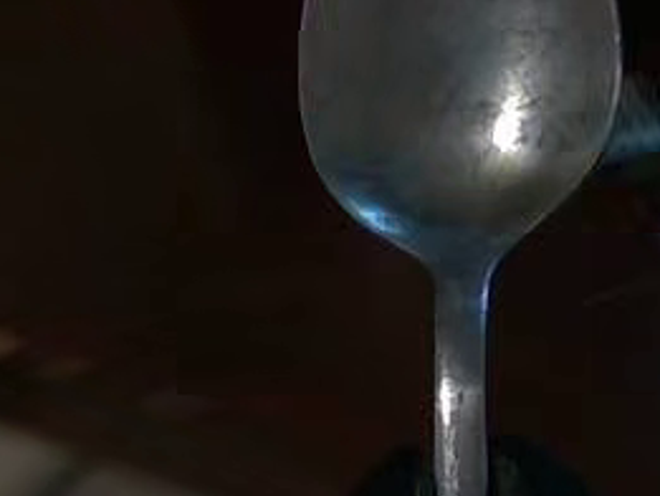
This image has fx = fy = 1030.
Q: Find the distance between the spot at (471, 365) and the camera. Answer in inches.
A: 4.3
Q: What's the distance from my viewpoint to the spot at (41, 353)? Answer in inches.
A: 13.2
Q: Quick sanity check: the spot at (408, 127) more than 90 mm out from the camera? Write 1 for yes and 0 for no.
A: 1
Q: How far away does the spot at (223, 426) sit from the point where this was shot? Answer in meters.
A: 0.279
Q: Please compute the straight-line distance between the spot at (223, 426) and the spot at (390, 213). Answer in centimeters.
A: 16.3
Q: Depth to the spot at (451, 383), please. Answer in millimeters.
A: 107
